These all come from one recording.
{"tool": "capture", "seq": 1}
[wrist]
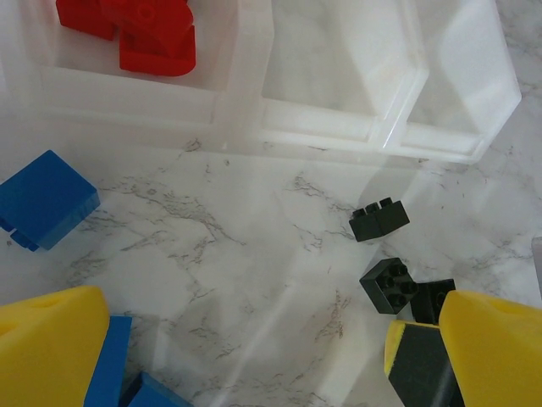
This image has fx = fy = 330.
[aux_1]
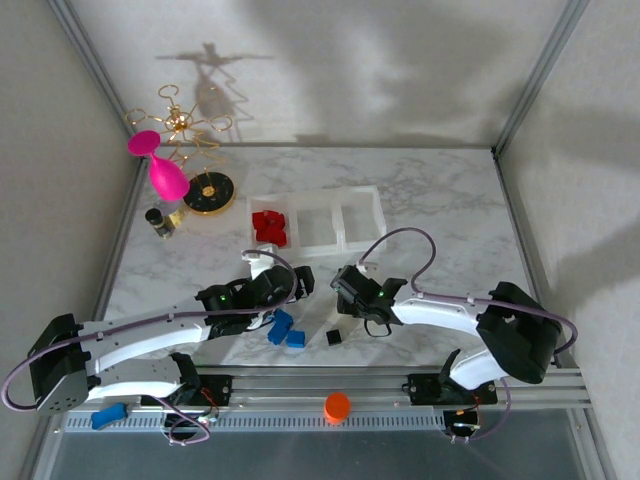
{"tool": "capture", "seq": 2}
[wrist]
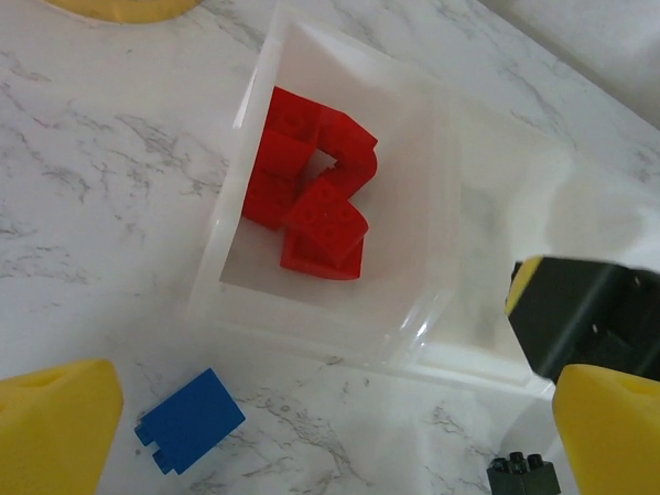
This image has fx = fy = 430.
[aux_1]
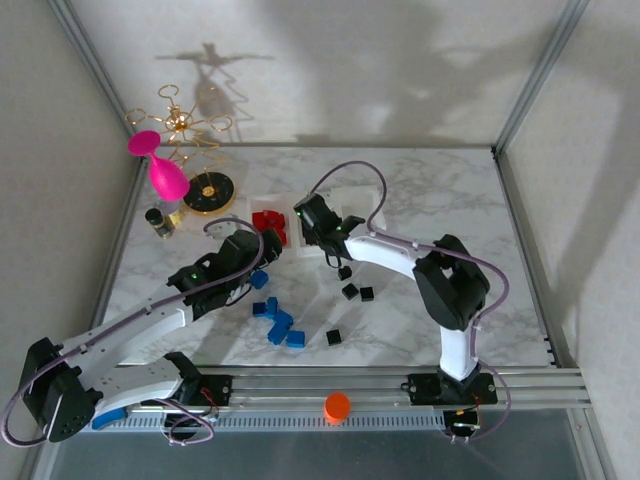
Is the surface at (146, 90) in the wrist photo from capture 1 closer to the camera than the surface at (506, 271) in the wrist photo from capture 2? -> yes
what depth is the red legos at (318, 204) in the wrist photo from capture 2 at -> 246 mm
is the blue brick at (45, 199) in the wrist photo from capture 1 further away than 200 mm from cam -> no
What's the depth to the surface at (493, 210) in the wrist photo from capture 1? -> 351 mm
